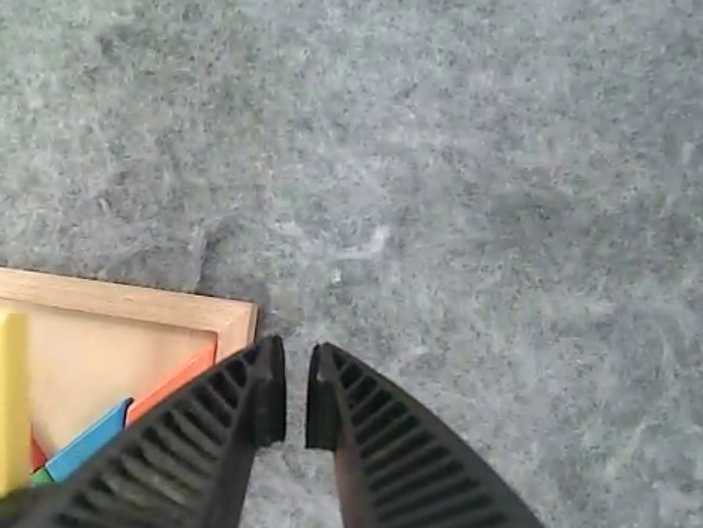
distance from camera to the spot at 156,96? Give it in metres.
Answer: 0.231 m
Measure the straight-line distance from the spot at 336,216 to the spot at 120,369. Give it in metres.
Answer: 0.088 m
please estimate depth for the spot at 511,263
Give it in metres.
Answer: 0.216 m
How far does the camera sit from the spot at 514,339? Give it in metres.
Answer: 0.214 m
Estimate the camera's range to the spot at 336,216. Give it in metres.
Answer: 0.221 m
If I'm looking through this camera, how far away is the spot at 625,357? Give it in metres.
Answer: 0.210 m
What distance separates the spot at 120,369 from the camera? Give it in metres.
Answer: 0.223 m
